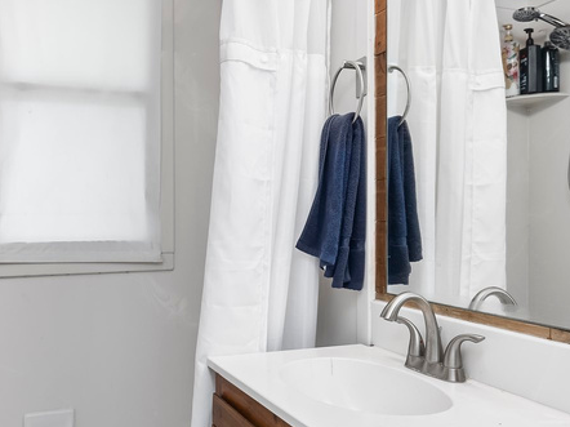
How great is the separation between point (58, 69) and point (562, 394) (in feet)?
5.47

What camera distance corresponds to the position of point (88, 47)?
73.8 inches

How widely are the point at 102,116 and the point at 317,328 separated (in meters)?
1.01

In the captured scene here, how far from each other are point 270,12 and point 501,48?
1.81ft

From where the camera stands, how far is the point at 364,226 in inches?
60.2

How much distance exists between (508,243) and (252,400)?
0.61 metres

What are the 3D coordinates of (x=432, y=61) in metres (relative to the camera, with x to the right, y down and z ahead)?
(0.33, -0.36, 1.40)

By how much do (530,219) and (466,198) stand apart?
0.18m

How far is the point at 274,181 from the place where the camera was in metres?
1.46

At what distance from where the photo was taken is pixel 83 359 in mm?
1901

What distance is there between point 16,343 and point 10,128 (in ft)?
2.35

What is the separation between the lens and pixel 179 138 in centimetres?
205

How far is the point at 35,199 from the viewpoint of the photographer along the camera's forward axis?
180 cm

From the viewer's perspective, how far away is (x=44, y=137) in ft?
5.96

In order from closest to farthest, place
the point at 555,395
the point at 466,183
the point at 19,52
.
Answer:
the point at 555,395
the point at 466,183
the point at 19,52

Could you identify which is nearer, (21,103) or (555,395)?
(555,395)

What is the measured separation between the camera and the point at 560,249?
43.7 inches

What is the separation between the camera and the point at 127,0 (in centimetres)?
193

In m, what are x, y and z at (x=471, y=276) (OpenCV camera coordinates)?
(0.39, 0.14, 1.30)

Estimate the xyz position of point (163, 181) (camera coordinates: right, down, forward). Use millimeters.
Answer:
(-450, -115, 2007)

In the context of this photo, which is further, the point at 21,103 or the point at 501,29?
the point at 21,103

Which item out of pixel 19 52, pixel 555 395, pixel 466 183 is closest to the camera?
pixel 555 395

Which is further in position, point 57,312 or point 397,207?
point 57,312
